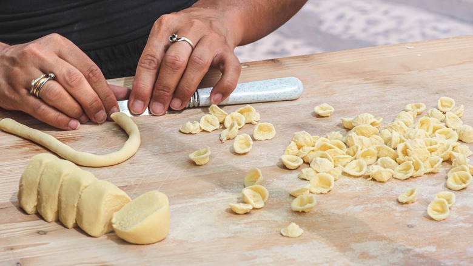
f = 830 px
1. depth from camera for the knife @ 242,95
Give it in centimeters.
approximately 89.4 centimeters
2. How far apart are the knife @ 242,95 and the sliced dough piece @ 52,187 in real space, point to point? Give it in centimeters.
approximately 25.8 centimeters
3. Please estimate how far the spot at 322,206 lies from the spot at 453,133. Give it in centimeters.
approximately 17.0 centimeters
